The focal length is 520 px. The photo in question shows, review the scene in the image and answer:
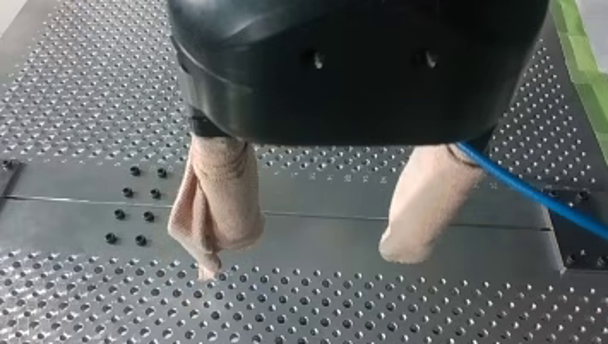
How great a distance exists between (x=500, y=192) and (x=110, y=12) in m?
0.603

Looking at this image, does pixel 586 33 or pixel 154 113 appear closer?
pixel 154 113

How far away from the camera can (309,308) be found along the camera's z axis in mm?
473

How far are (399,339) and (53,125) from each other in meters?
0.466

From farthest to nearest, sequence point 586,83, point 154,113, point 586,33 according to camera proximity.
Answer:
point 586,33, point 586,83, point 154,113

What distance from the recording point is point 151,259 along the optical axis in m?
0.506

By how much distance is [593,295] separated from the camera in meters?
0.488

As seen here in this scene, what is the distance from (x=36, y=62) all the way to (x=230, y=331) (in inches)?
18.82

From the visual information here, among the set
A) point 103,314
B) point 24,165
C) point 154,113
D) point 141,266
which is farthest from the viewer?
point 154,113

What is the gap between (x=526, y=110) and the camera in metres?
0.656

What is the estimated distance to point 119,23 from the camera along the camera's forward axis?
766 mm

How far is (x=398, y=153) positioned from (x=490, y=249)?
0.152 m

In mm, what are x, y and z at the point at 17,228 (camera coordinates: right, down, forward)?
(-291, 58, 527)

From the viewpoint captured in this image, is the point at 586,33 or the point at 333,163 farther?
the point at 586,33

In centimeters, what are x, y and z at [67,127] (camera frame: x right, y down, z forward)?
(-28.2, -5.3, 62.4)

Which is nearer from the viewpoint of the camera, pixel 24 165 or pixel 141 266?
pixel 141 266

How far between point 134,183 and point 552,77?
1.793 ft

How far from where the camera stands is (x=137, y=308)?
0.470 metres

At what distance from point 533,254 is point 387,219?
14.5 centimetres

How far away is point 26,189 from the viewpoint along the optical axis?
0.561 meters

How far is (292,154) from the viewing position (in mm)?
602

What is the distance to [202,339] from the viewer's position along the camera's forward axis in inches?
17.81

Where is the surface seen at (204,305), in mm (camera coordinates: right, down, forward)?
(-92, 123, 474)
